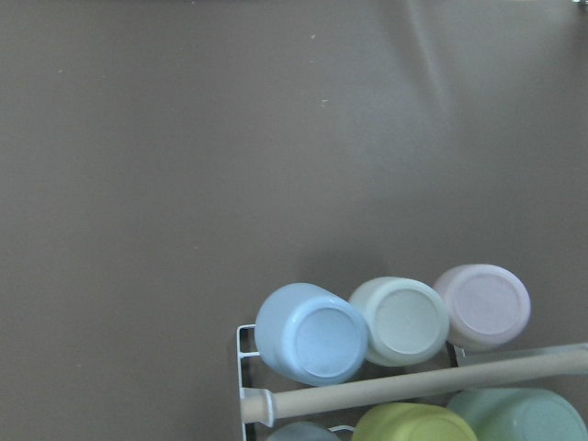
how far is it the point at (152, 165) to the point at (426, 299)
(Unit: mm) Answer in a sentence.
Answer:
Taking depth into account, the point at (152, 165) and the point at (426, 299) are 318 millimetres apart.
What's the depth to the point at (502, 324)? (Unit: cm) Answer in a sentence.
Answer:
The point at (502, 324) sits 29.9 centimetres from the camera.
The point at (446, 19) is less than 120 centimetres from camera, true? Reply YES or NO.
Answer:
YES
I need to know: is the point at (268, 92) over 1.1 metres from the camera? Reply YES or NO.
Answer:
NO
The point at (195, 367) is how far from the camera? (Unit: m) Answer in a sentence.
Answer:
The z-distance from the camera to the point at (195, 367) is 0.398 metres.
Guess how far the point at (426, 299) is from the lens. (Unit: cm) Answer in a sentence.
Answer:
The estimated depth of the point at (426, 299) from the camera is 28.9 centimetres.
